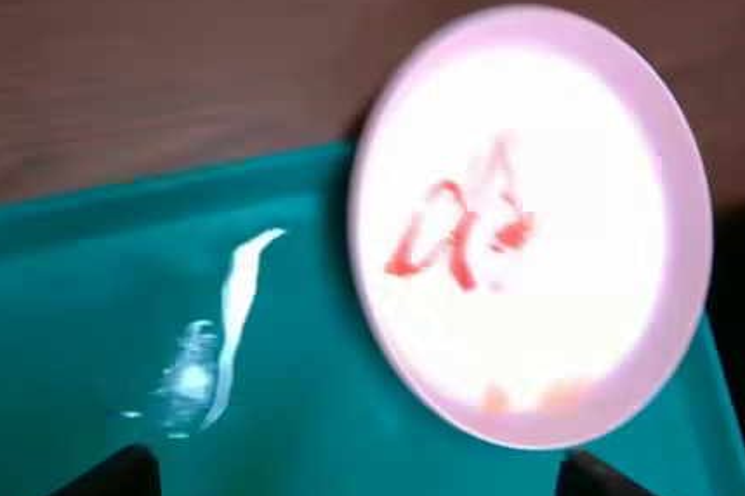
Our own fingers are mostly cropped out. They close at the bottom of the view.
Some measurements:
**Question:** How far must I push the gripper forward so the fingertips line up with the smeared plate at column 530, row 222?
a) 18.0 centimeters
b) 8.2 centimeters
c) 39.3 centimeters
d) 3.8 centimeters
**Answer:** a) 18.0 centimeters

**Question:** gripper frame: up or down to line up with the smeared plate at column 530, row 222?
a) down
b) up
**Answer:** a) down

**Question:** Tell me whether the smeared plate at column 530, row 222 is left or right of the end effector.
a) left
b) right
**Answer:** b) right

